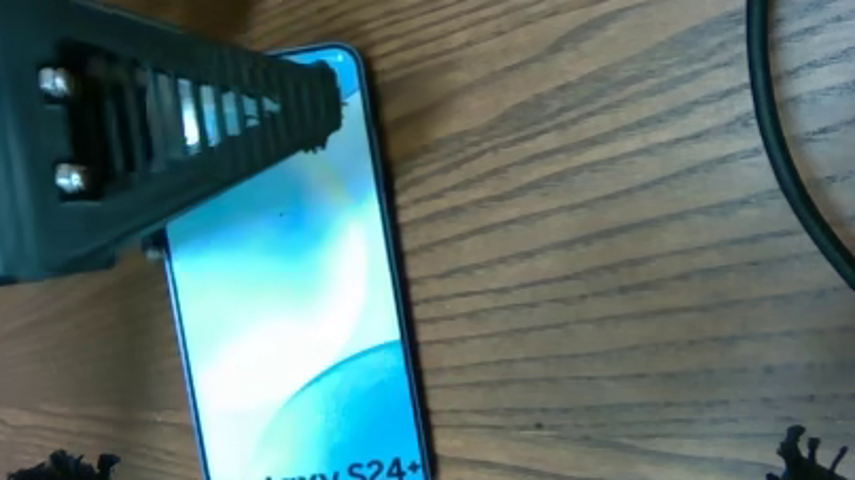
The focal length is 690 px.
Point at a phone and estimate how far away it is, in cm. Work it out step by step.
Location: (293, 343)
Edges: (173, 307), (397, 272)
Apparent span = √((397 - 173)² + (307 - 272)²) = 227 px
True span ≈ 8.2 cm
Distance = focal length · true span / apparent span = 690 · 8.2 / 227 = 24.9 cm
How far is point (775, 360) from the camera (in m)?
0.174
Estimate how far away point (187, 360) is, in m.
0.243
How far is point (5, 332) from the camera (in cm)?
40.9
